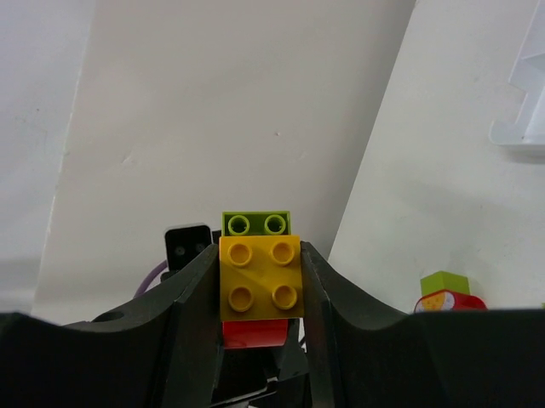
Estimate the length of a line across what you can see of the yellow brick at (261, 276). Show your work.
True size ≈ 3.1 cm
Endpoints: (260, 235), (262, 318)
Size in pixels = √((262 - 260)² + (318 - 235)²) = 83 px
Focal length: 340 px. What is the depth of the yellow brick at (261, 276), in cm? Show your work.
Depth = focal length · true size / size in pixels = 340 · 3.1 / 83 = 12.7 cm
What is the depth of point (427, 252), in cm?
40.1
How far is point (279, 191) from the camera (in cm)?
71.0
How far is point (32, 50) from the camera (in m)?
0.618
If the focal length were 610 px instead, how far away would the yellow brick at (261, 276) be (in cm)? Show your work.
Depth = focal length · true size / size in pixels = 610 · 3.1 / 83 = 22.8 cm
